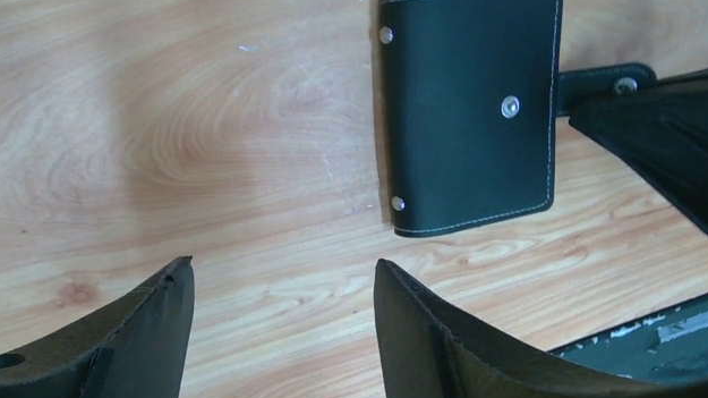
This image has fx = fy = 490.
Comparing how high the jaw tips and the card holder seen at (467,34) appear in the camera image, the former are lower.
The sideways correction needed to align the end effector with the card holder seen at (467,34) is 75 mm to the right.
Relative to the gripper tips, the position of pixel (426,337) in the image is lower.
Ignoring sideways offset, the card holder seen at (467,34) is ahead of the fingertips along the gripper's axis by 102 mm.
